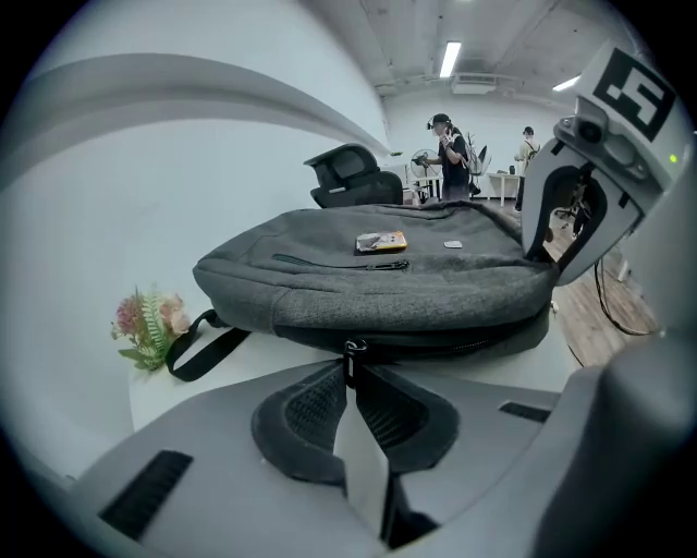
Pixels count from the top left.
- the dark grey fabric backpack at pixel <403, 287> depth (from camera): 106 mm.
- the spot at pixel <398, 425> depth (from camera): 59 mm.
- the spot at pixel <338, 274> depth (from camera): 159 mm.
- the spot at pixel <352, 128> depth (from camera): 1377 mm.
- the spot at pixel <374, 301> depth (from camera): 92 mm.
